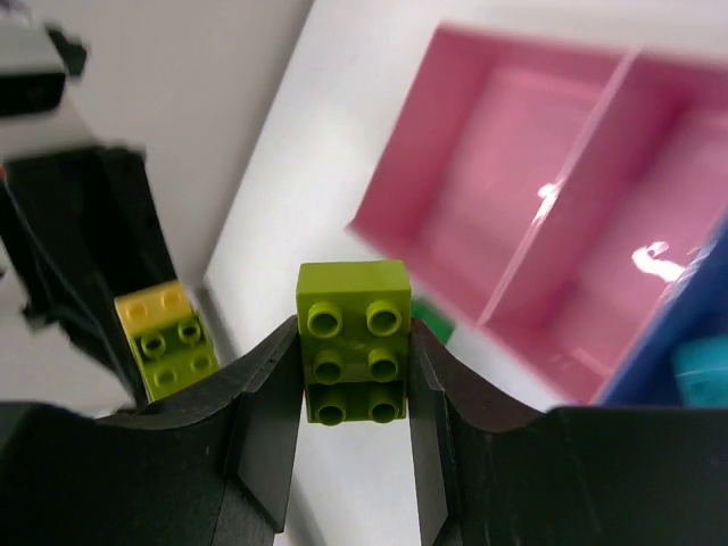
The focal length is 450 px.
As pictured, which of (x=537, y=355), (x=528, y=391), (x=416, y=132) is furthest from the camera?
(x=416, y=132)

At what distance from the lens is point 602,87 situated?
0.291 meters

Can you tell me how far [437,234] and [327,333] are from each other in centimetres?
27.6

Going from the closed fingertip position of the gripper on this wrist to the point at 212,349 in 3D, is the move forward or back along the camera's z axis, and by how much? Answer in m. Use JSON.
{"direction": "forward", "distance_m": 0.060}

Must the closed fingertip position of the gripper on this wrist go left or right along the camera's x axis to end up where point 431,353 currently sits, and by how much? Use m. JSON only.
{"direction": "right", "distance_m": 0.020}

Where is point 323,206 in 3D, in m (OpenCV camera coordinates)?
(-0.059, -0.074, 0.524)

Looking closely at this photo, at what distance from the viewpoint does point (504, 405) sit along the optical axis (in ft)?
0.252

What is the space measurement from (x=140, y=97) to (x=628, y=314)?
619 mm

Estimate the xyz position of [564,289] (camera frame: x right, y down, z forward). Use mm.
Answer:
(126, 13, 293)

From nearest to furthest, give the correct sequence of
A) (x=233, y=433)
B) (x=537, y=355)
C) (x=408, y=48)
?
1. (x=233, y=433)
2. (x=537, y=355)
3. (x=408, y=48)

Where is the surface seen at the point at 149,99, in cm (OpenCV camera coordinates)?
(-30.2, -22.9, 59.5)

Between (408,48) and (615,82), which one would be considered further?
(408,48)

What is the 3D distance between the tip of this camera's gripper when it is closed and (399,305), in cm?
3.0

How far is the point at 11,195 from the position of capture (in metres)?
0.207

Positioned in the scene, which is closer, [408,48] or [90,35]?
[408,48]

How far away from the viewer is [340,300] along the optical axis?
0.122 metres

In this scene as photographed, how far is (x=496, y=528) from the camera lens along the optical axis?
0.162 ft

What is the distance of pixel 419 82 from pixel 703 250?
0.223 meters

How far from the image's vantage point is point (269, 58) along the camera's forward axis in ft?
2.100

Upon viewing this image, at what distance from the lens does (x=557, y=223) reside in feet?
0.817

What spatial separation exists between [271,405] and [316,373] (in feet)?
0.111

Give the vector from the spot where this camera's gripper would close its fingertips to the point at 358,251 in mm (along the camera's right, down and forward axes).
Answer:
(-10, -38, 316)

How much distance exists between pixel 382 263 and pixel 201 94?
1.961ft

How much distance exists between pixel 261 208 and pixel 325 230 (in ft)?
0.562

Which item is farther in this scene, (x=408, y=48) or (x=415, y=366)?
(x=408, y=48)

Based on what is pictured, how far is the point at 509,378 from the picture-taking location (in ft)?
1.051

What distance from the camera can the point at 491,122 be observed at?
0.358 metres
